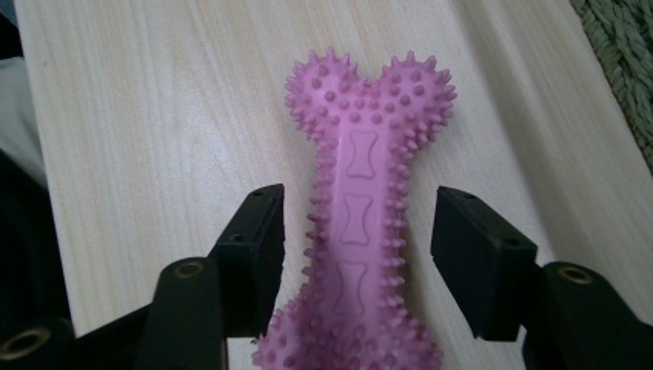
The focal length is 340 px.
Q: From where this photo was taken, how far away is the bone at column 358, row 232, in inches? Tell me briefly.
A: I'd estimate 4.0 inches.
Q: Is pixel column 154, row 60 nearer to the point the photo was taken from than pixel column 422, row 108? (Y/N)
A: N
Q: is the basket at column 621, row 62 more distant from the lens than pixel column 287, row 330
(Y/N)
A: Y
